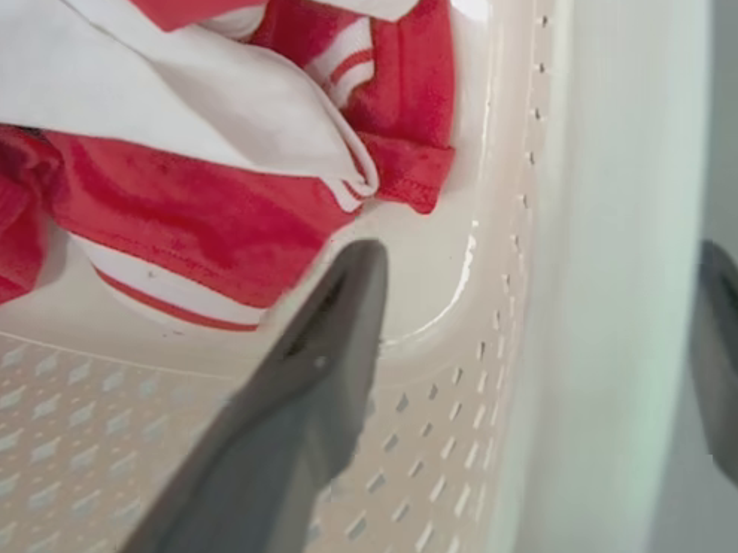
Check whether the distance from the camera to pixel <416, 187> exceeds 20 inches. No.
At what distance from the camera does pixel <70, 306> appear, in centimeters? I'd say 27.5 centimeters.
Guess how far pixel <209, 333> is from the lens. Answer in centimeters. It's about 26.4 centimeters away.
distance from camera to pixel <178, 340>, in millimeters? That's 269 millimeters.
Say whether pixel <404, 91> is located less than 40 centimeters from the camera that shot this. Yes.
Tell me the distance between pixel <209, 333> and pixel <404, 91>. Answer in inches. The distance is about 4.1 inches.
